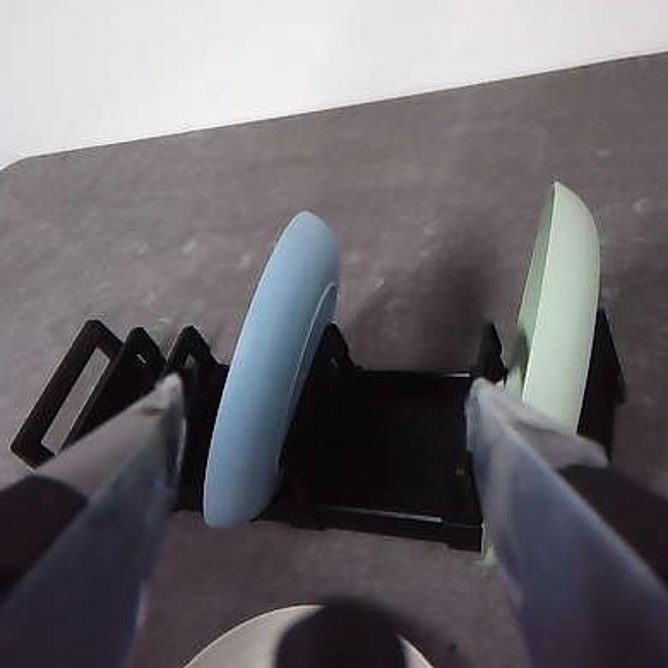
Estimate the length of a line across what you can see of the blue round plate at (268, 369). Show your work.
Actual size ≈ 18.1 cm
Edges: (220, 526), (321, 220)
Size in pixels = √((321 − 220)² + (526 − 220)²) = 322 px
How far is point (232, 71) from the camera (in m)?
0.856
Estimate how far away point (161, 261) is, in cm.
77.4
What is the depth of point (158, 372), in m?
0.626
